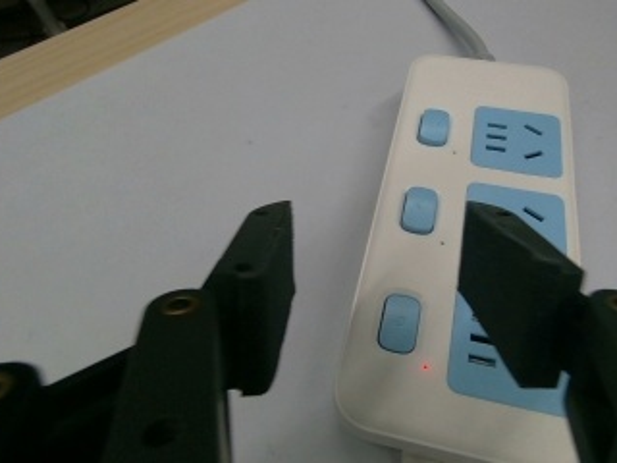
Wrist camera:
Operator: how far away is the blue switch near 402,307 from the power strip near 429,398
Roughly is fine.
Robot: 0.03 m
Operator: please estimate depth for the power strip
Roughly is fine.
Robot: 0.12 m
Operator: To pick up the blue switch near 402,307, how wide is it across? Roughly is fine.
Robot: 0.01 m
